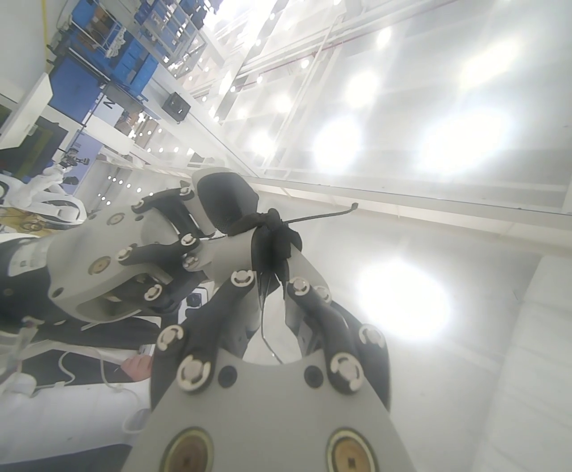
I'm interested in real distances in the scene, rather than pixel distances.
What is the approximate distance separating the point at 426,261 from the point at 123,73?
21.946 feet

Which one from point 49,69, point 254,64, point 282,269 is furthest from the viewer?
point 254,64

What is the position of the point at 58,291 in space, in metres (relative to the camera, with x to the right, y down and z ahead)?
(-0.124, 0.033, 0.114)

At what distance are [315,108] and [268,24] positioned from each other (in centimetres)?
307.4

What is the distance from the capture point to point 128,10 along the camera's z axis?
3.327 m

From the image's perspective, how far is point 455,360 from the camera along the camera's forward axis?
129.47 inches

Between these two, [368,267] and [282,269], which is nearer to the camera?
[282,269]

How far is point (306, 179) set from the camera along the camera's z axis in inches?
191.72

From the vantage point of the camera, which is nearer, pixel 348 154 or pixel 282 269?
pixel 282 269

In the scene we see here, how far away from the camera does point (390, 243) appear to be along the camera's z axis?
4059 millimetres

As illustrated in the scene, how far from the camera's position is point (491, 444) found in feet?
9.577

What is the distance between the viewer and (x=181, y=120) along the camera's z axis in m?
4.507

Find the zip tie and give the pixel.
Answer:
[325, 215]

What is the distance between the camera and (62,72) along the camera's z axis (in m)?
3.468

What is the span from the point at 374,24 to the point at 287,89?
230.7 cm

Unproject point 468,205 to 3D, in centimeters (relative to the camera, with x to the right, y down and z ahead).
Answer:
(311.6, -47.1, 321.5)

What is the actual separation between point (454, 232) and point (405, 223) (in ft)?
2.534

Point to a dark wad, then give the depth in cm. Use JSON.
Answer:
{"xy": [270, 242], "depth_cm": 12.6}

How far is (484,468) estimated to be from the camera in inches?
114.54
